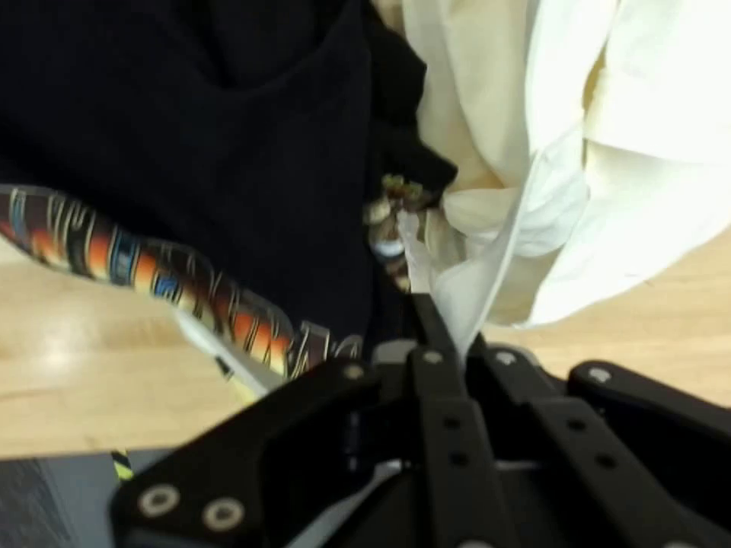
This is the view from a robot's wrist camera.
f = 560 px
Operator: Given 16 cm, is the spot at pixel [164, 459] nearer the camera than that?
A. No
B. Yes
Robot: B
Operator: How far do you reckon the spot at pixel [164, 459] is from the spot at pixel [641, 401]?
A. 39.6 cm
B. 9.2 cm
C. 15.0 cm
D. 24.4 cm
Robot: B
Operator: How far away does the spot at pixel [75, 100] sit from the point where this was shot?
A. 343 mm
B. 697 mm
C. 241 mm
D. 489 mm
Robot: C
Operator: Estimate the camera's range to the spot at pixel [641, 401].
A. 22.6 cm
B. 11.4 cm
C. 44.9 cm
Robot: B
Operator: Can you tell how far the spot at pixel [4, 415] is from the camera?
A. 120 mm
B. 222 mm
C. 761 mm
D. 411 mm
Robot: D
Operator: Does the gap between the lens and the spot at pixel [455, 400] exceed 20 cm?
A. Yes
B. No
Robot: B
